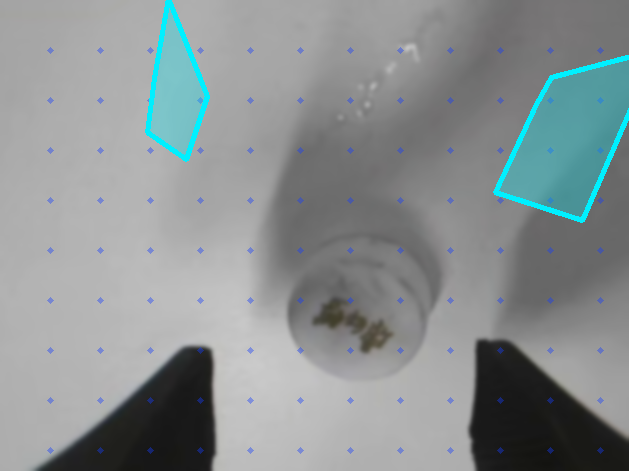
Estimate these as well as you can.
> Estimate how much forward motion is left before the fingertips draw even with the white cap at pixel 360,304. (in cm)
about 0.9 cm
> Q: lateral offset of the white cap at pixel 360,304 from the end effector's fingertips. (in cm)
0.4 cm to the right
